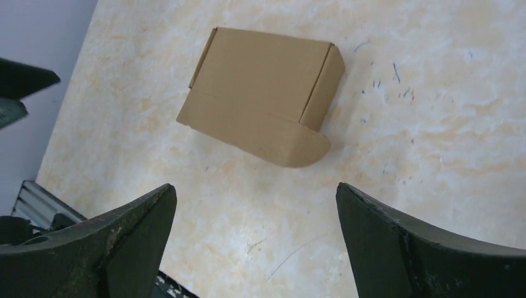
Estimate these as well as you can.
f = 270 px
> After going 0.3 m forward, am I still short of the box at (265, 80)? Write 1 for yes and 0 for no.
0
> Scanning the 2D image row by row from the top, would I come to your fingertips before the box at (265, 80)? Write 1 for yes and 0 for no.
0
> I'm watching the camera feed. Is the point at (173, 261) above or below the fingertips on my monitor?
below
